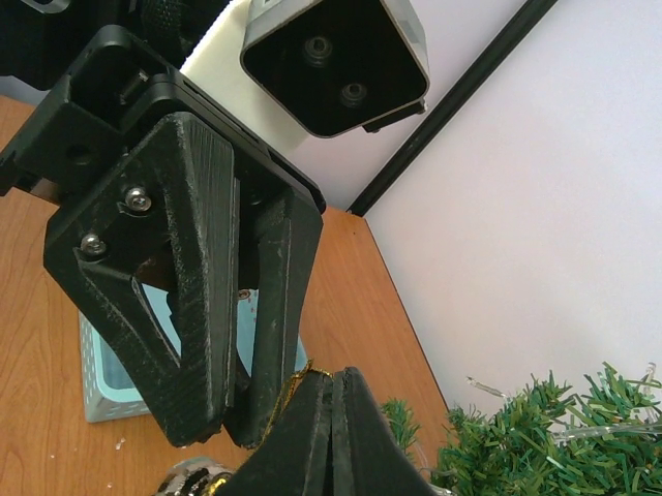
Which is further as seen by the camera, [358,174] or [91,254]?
[358,174]

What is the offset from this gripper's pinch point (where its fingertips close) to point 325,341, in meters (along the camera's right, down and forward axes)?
(-0.009, 0.109, 0.504)

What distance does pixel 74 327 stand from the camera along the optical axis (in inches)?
15.99

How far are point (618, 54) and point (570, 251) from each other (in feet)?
0.970

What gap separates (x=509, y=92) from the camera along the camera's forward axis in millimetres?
713

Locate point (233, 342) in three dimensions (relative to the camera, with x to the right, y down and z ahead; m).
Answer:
(-0.024, 0.023, 0.098)

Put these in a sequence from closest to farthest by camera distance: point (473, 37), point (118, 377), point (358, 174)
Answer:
point (118, 377), point (473, 37), point (358, 174)

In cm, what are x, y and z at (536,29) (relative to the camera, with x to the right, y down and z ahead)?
(35.6, -37.5, 69.3)

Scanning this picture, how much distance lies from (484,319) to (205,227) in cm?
64.7

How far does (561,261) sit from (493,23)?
1.445 ft

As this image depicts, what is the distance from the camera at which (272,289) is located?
120mm

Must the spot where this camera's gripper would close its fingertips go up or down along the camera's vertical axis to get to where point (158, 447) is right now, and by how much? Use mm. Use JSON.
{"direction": "down", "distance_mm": 159}

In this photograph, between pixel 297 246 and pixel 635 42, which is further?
pixel 635 42

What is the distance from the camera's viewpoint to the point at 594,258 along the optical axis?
1.827ft

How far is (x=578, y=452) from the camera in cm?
18.0

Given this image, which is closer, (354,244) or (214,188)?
(214,188)

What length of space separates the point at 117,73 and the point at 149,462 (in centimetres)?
37.1

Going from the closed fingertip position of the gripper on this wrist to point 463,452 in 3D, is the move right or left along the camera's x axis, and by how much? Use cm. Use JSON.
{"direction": "right", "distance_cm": 7.2}

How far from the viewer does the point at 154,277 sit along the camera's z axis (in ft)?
0.438

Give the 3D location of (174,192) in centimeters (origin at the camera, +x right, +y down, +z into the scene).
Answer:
(-4.0, -1.4, 10.3)

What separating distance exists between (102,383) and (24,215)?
0.260 meters

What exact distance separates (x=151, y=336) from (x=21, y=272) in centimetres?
40.4

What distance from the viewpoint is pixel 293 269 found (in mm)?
126

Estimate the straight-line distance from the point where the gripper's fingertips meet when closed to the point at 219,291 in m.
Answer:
0.036

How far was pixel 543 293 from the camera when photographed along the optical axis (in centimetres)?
60.1

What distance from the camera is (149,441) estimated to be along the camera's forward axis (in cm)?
37.8

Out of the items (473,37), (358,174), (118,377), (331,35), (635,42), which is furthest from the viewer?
(358,174)
